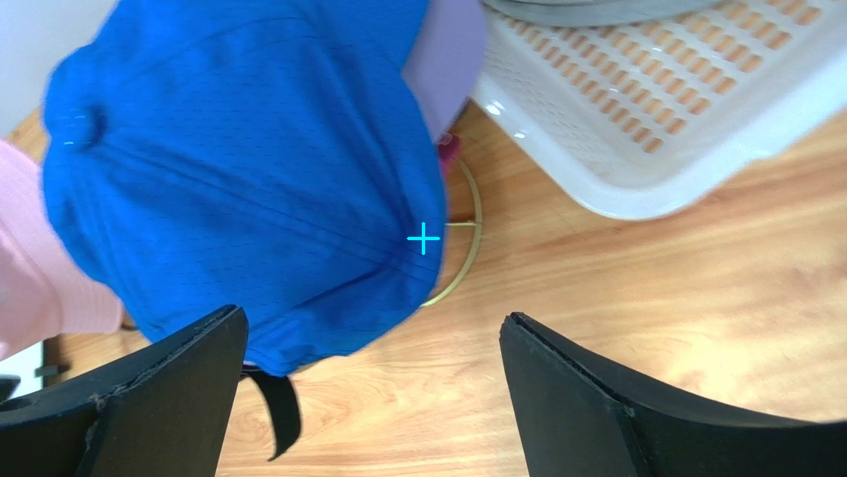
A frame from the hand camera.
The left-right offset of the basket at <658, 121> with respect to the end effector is 7.0 inches right.
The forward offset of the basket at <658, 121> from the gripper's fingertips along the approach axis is 6.8 inches.
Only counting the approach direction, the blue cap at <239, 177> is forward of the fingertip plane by 2.9 inches.
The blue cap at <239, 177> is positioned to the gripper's left.
